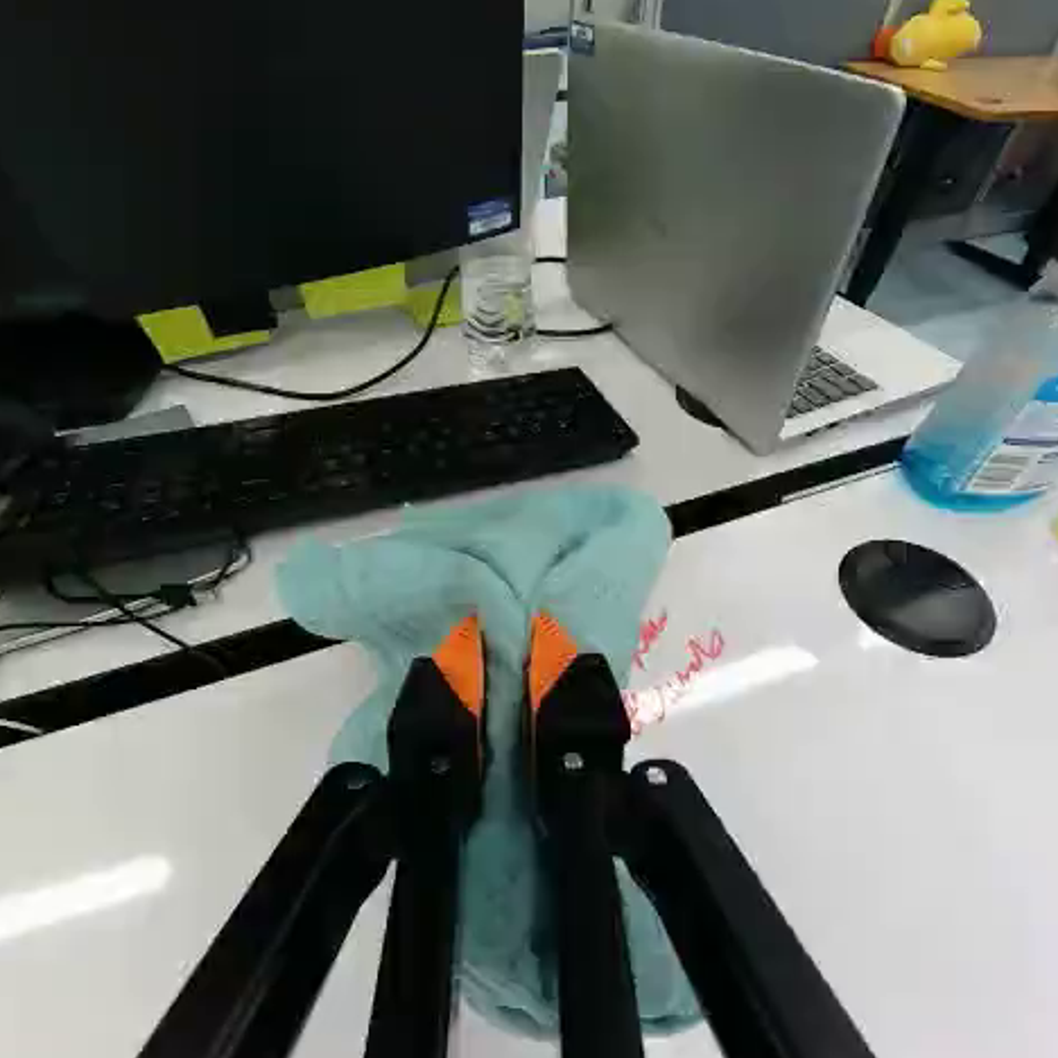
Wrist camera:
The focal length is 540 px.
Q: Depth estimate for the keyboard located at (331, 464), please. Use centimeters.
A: 38.2 cm
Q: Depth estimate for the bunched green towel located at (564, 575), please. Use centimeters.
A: 17.7 cm
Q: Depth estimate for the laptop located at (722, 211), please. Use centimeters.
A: 35.8 cm
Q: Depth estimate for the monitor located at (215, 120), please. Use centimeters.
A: 26.6 cm
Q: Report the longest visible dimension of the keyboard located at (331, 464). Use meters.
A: 0.425 m
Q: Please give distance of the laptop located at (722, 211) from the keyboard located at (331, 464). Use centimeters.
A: 31.6 cm
